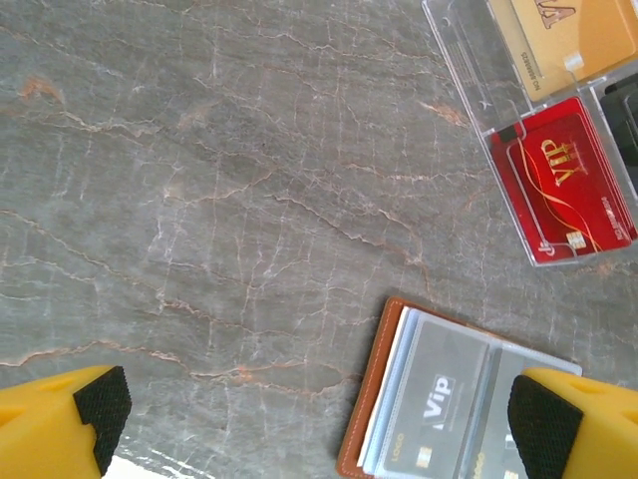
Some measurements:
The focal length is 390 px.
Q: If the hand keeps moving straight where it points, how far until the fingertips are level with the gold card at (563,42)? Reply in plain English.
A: Depth-wise, along the approach, the gold card at (563,42) lies in front of the fingers by 7.5in.
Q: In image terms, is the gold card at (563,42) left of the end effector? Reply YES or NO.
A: NO.
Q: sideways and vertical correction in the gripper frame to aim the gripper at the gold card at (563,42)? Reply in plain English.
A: Aligning the claw with the gold card at (563,42) in the tool frame takes 5.6in right and 3.0in up.
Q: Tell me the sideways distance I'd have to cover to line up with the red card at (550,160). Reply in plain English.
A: Seen from the wrist camera, the red card at (550,160) is offset from the fingertips by 5.6in right.
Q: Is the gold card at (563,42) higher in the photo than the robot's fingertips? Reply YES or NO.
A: YES.
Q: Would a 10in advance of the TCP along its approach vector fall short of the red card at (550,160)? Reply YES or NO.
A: NO.
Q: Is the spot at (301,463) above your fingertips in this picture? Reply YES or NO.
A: NO.
